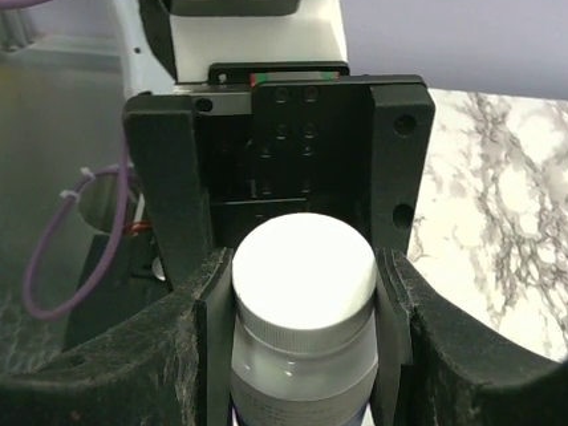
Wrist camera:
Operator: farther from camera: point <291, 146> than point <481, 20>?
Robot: no
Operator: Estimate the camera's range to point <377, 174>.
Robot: 18 cm
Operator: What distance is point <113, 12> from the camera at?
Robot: 43 cm
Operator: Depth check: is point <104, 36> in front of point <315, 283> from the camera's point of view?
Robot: no
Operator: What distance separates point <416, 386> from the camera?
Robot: 10 cm
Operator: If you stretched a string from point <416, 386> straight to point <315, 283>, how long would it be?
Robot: 4 cm
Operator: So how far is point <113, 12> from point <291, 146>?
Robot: 31 cm
